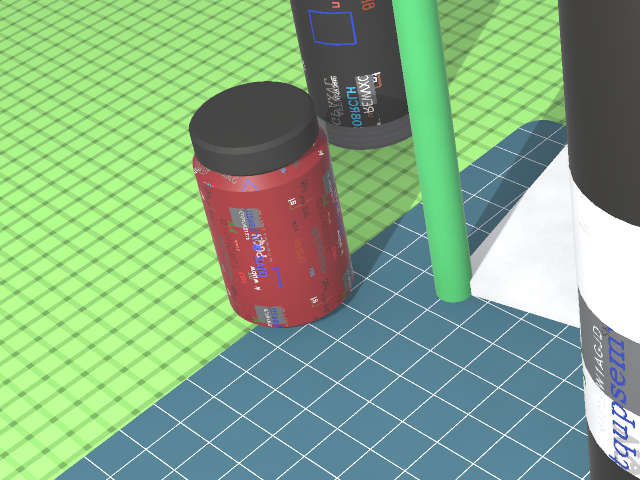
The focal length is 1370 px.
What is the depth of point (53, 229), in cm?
74.2
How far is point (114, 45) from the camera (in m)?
0.896
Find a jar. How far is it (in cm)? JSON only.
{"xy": [271, 203], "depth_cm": 59.2}
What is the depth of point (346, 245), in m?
0.641
